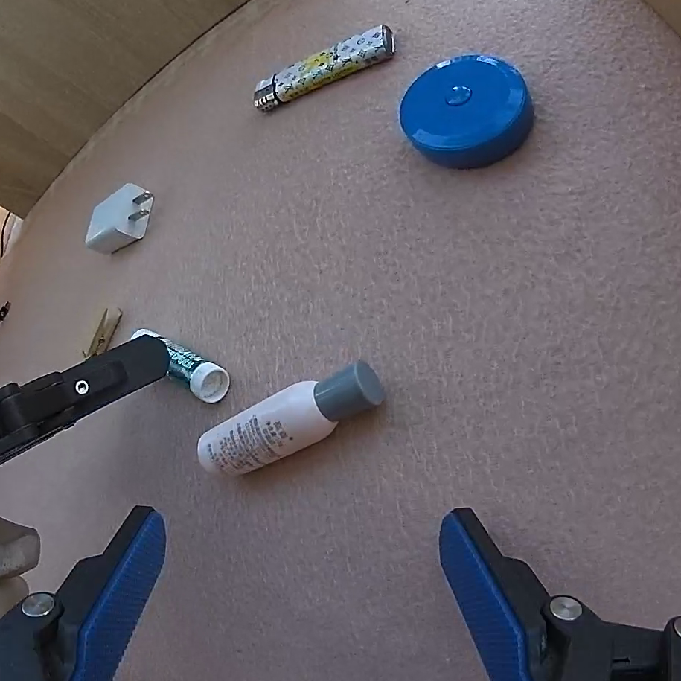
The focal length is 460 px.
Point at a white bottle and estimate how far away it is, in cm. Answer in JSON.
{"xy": [295, 417], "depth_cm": 14.6}
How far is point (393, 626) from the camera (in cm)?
12.8
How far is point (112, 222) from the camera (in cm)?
25.9
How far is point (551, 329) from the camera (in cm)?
11.5
